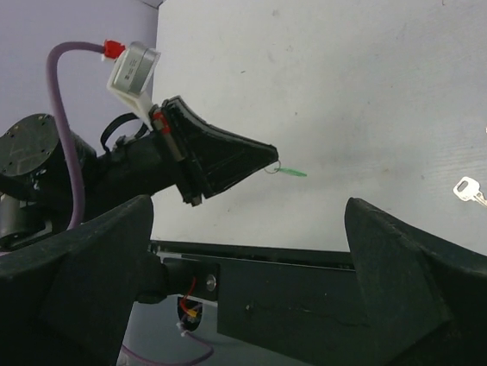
> Tell me the sideways distance I'd have to cover to line up with the small silver key at (x=466, y=189).
The left-right offset of the small silver key at (x=466, y=189) with respect to the end effector is 23.8 centimetres right.
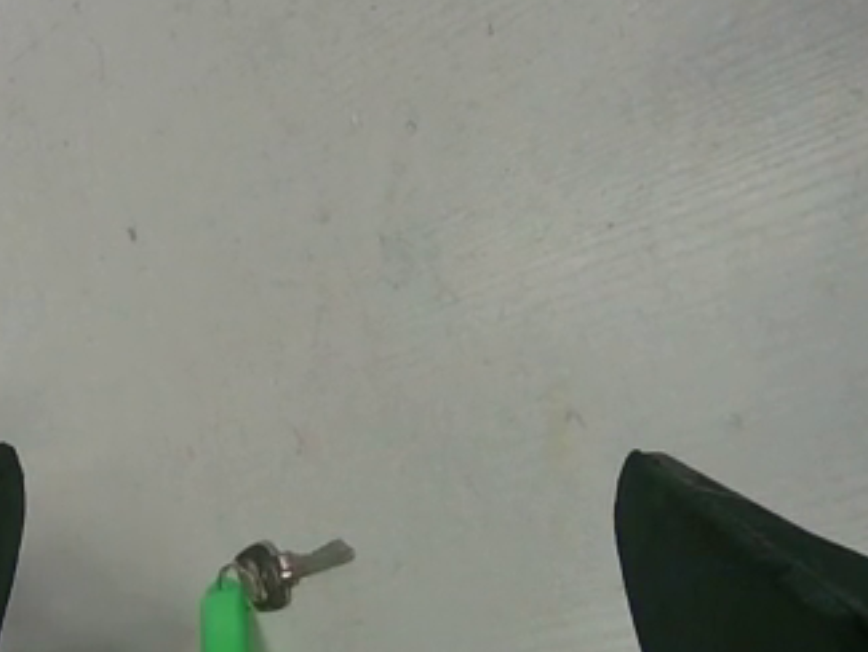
> Tell me the sideways distance I'd have to cover to line up with the green tag at (x=223, y=602).
The left-right offset of the green tag at (x=223, y=602) with respect to the end effector is 4.0 centimetres left.
